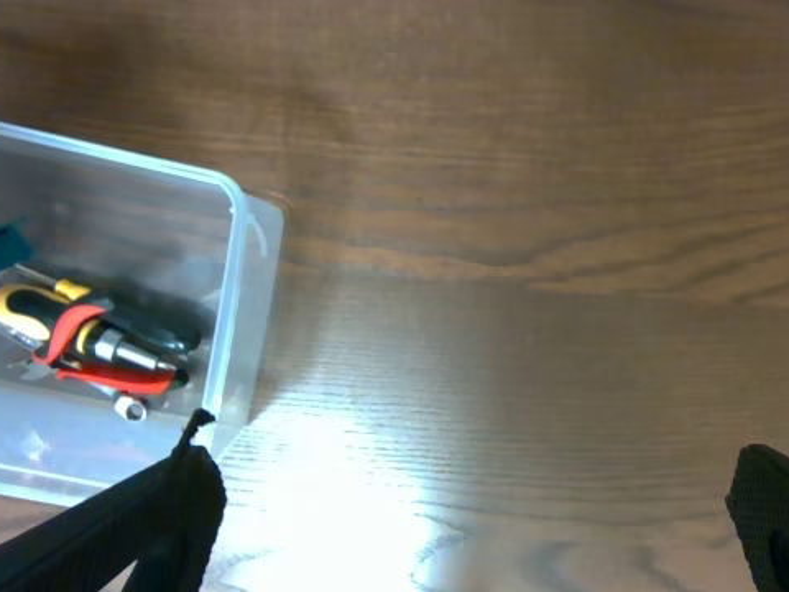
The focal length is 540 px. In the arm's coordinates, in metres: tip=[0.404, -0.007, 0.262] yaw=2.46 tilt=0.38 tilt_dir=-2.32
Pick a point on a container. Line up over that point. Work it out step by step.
Container: at (142, 224)
Going straight down, the gripper lands at: (462, 324)
Gap right in the image ≈ -0.218 m
Gap up in the image ≈ 0.068 m
Image right, in the arm's axes = (cos(yaw), sin(yaw)) = (cos(2.46), sin(2.46)) = (-0.777, 0.630)
Image up, in the arm's axes = (-sin(yaw), cos(yaw)) = (-0.630, -0.777)
Move = gap right × image right + gap up × image up = -0.218 × (-0.777, 0.630) + 0.068 × (-0.630, -0.777) = (0.127, -0.190) m
Target = tip + move = (0.404, -0.007) + (0.127, -0.190) = (0.531, -0.197) m
Length of the move = √(0.127² + (-0.190)²) = 0.229 m
Lined up before moving (within 0.02 m)? 0.229 ≥ 0.02, so no
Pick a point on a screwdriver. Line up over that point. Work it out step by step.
Screwdriver: at (28, 306)
Going straight down, the gripper lands at: (462, 324)
Gap right in the image ≈ -0.269 m
Gap up in the image ≈ 0.013 m
Image right, in the arm's axes = (cos(yaw), sin(yaw)) = (cos(2.46), sin(2.46)) = (-0.777, 0.630)
Image up, in the arm's axes = (-sin(yaw), cos(yaw)) = (-0.630, -0.777)
Move = gap right × image right + gap up × image up = -0.269 × (-0.777, 0.630) + 0.013 × (-0.630, -0.777) = (0.201, -0.180) m
Target = tip + move = (0.404, -0.007) + (0.201, -0.180) = (0.605, -0.187) m
Length of the move = √(0.201² + (-0.180)²) = 0.270 m
Lined up before moving (within 0.02 m)? 0.270 ≥ 0.02, so no
